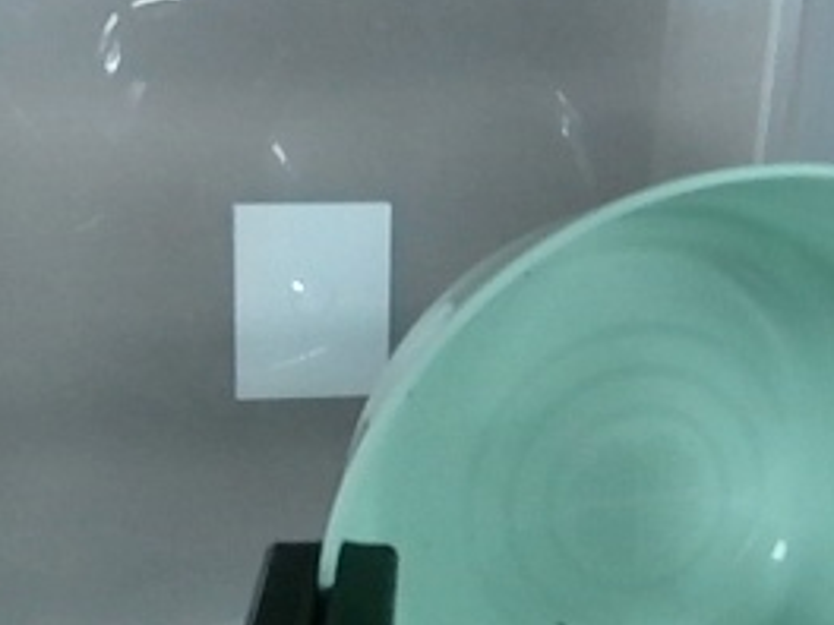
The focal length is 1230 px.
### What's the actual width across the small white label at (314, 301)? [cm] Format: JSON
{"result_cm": 3.6}

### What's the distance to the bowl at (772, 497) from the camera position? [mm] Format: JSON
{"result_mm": 211}

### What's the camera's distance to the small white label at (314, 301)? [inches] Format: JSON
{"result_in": 10.9}

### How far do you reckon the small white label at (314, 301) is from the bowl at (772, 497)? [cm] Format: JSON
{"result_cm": 11.0}

